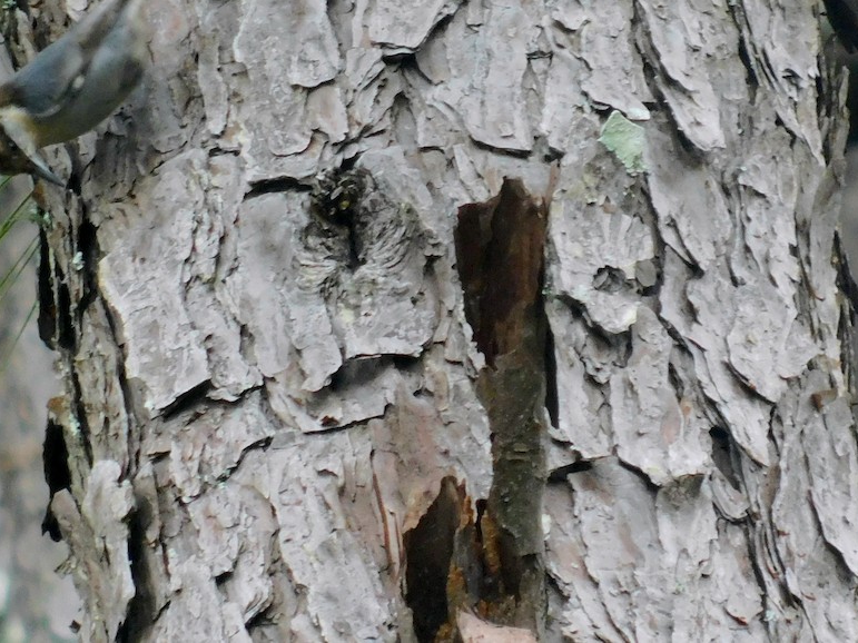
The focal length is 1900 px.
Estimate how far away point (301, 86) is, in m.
0.672
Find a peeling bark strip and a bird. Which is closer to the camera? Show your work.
Peeling bark strip: pixel (509, 391), depth ≈ 60.4 cm
Bird: pixel (65, 88), depth ≈ 68.1 cm
Depths: 60.4 < 68.1
Closer: peeling bark strip
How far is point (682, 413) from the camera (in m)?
0.649
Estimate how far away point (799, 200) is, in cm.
70.3
